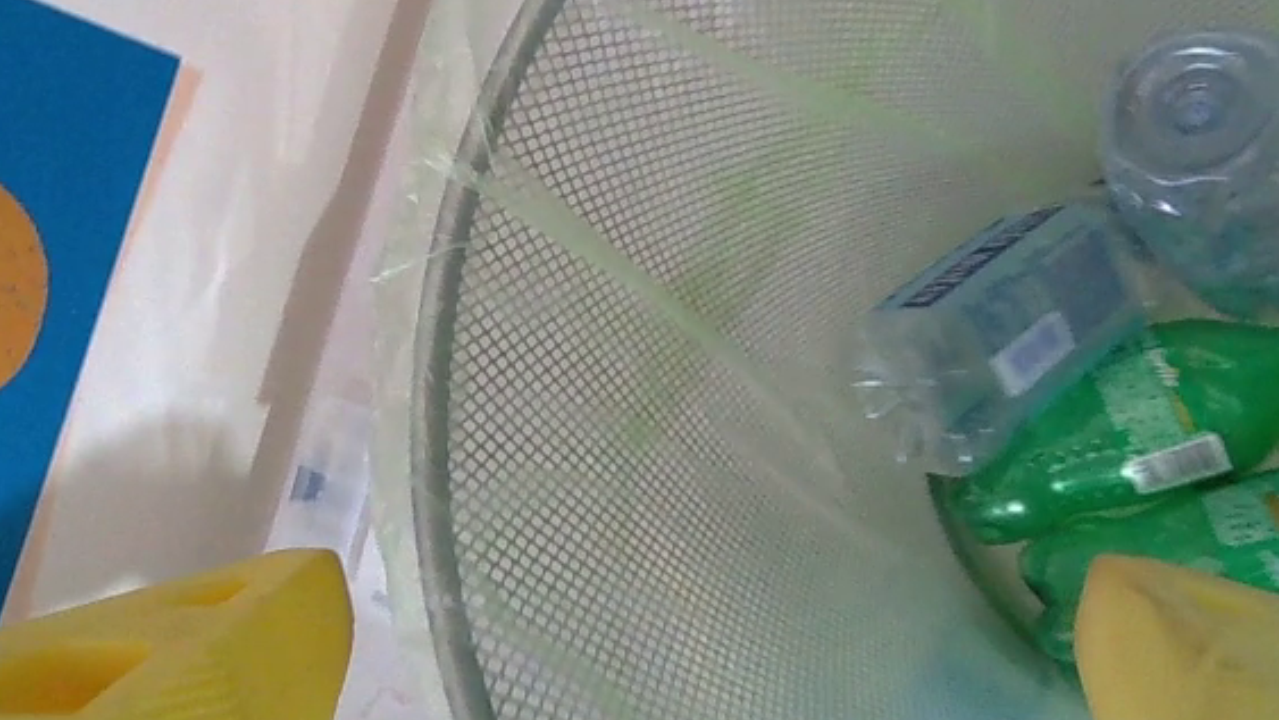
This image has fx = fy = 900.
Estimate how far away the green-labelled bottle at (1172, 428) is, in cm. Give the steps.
True size ≈ 5.3 cm
Opposite edges: (1142, 334), (1190, 481)
Size in pixels = √((1190 - 1142)² + (481 - 334)²) = 155 px
Distance = focal length · true size / size in pixels = 900 · 5.3 / 155 = 30.8 cm
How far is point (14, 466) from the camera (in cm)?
57.2
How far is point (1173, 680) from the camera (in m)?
0.077
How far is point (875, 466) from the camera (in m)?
0.329
